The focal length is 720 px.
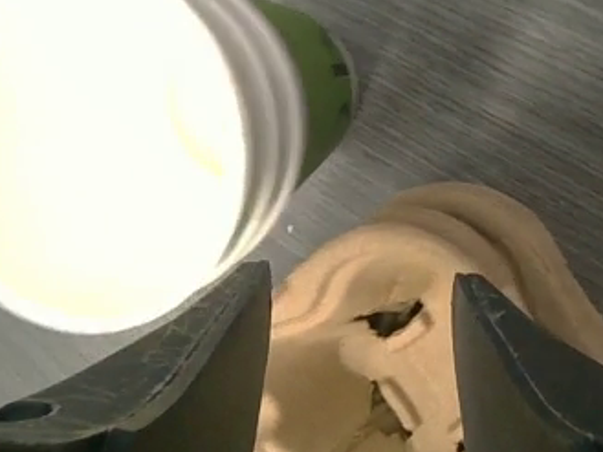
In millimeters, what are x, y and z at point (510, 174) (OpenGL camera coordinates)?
(75, 19, -253)

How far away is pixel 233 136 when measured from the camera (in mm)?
152

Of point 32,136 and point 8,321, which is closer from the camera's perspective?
point 32,136

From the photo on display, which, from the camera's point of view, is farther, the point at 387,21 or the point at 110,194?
the point at 387,21

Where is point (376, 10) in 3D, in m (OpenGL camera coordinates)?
(0.030, 0.085, -0.278)

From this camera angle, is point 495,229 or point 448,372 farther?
point 448,372

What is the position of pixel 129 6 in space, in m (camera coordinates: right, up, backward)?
(-0.037, 0.048, -0.159)

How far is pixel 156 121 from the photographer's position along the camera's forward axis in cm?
17.7

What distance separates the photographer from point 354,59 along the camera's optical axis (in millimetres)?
288

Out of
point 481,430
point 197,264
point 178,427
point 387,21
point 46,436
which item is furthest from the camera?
point 387,21

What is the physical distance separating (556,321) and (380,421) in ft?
0.260

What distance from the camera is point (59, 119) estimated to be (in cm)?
18.4

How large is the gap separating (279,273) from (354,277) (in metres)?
0.134

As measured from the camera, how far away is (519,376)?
0.088 m

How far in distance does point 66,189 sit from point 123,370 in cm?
10.3

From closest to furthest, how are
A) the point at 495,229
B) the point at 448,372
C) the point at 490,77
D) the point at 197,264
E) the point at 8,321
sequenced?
the point at 197,264 → the point at 495,229 → the point at 448,372 → the point at 490,77 → the point at 8,321

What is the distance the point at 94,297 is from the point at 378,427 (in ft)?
0.370

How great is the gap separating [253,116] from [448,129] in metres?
0.131

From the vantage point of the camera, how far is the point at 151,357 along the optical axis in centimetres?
9.8

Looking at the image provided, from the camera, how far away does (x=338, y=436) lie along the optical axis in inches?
9.25

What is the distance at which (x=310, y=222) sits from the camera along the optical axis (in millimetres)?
314

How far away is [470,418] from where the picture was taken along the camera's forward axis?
0.121 metres

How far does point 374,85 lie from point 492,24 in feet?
0.177
